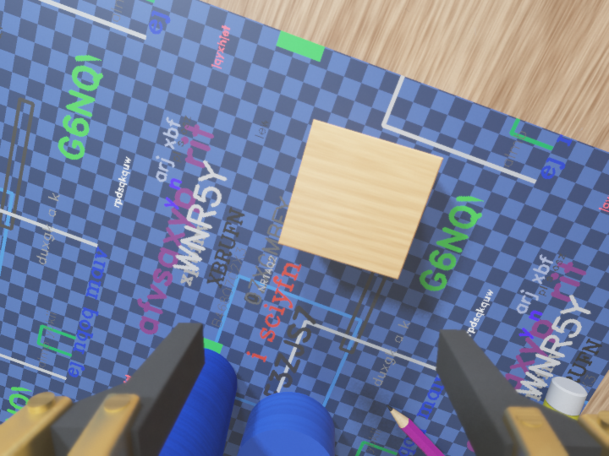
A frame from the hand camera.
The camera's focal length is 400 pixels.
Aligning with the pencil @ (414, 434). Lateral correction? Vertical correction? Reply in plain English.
Adjust 5.6 centimeters right and 11.4 centimeters down.
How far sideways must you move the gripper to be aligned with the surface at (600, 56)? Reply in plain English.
About 13.2 centimeters right.
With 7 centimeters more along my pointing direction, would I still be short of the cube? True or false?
False
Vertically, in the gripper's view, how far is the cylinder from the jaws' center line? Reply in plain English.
A correction of 9.5 centimeters down.
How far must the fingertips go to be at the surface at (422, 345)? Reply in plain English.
The fingertips are 13.5 centimeters from the surface at (422, 345).
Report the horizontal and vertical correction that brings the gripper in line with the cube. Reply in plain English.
Needs 1.5 centimeters right and 3.3 centimeters up to point at the cube.
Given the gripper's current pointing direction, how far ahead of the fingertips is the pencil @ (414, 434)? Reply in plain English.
I'd say 9.6 centimeters.
